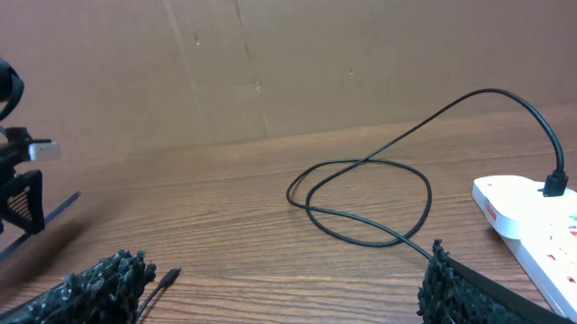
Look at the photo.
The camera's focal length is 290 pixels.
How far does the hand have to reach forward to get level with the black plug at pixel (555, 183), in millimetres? Looks like 165 mm.
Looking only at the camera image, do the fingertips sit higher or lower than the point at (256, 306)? The fingertips are higher in the camera image.
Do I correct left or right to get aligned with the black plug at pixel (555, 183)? Confirmed: right.
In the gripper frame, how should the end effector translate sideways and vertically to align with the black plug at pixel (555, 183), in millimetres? Move 248 mm to the right and 59 mm down.
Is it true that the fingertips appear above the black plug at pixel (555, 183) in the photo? No.
